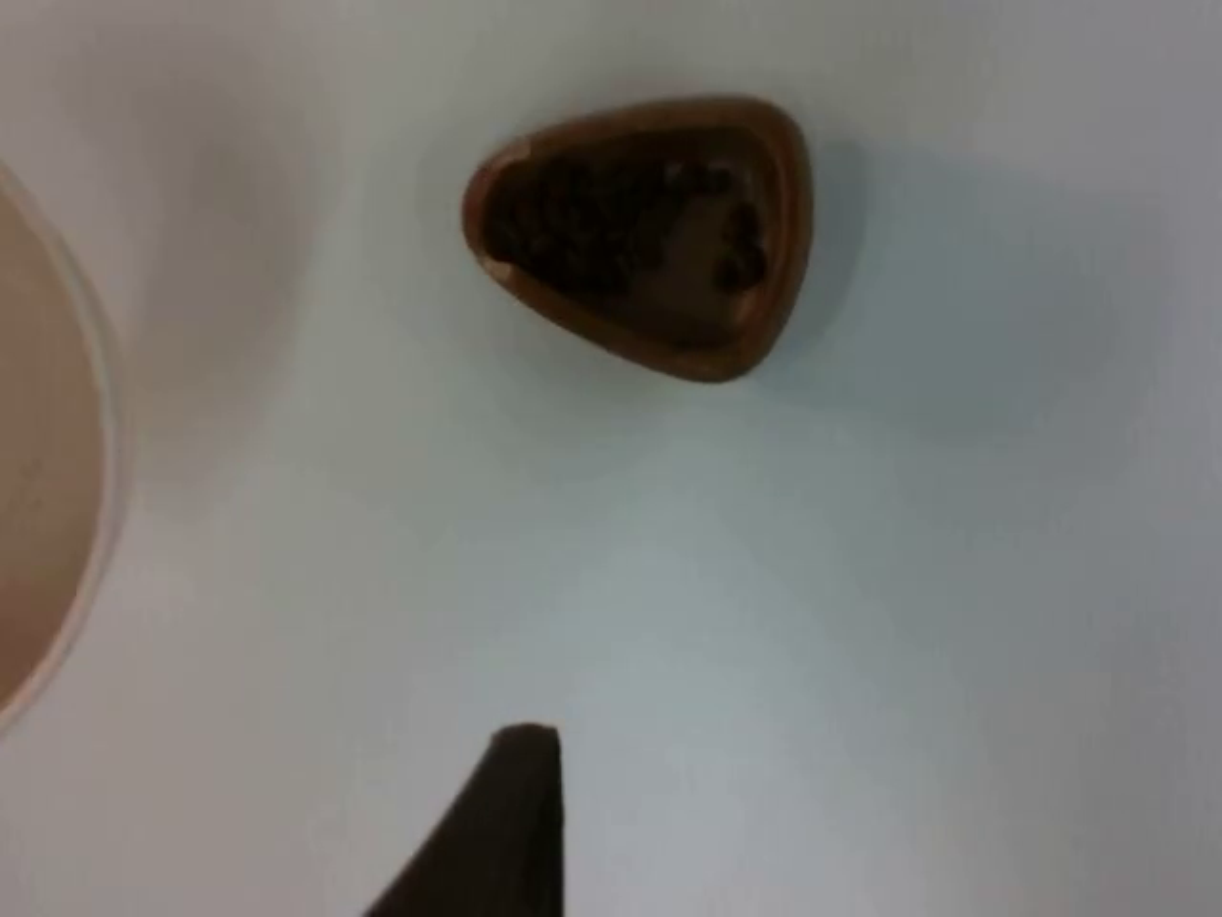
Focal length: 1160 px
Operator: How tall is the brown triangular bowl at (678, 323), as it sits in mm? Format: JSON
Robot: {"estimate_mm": 22}
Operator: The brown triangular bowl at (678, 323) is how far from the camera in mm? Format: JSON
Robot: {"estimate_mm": 320}
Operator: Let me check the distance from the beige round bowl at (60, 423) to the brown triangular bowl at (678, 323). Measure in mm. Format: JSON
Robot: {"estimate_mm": 185}
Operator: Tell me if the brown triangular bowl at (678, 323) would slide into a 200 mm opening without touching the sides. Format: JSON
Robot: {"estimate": true}
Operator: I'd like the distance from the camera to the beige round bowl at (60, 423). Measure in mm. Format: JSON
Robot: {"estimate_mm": 347}
